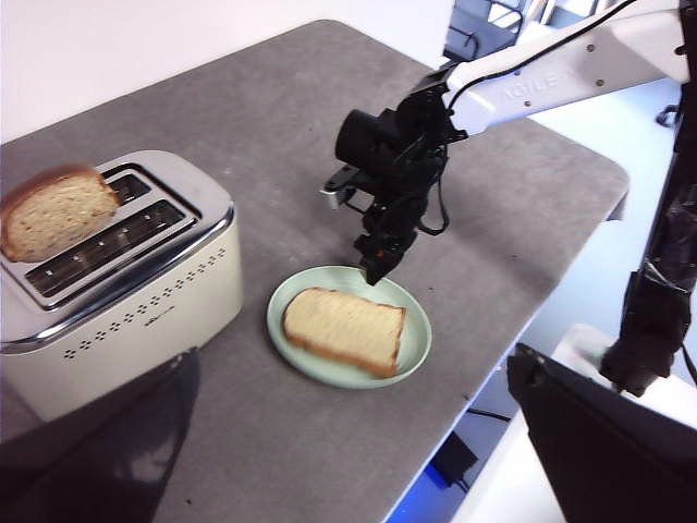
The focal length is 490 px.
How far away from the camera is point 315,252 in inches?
28.16

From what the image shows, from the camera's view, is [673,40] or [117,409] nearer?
[117,409]

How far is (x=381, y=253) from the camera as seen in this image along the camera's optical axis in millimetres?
606

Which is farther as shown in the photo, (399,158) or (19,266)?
(399,158)

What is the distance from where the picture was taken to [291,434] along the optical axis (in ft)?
1.770

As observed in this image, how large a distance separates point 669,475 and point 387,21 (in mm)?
1492

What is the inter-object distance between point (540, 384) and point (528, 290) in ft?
2.078

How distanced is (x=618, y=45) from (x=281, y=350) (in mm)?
452

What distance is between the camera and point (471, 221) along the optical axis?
796mm

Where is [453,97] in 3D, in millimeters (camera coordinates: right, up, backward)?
(95, 162, -487)

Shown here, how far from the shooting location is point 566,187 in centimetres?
88.0

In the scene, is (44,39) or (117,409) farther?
(44,39)

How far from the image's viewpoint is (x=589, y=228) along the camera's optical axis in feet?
2.676

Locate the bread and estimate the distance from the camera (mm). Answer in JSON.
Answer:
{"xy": [345, 329], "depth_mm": 596}

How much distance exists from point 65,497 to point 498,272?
698 millimetres

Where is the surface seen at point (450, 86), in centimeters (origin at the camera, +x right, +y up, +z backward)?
(9.1, 17.1, -48.3)

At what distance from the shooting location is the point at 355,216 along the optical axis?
2.539ft

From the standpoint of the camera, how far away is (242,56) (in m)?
1.049
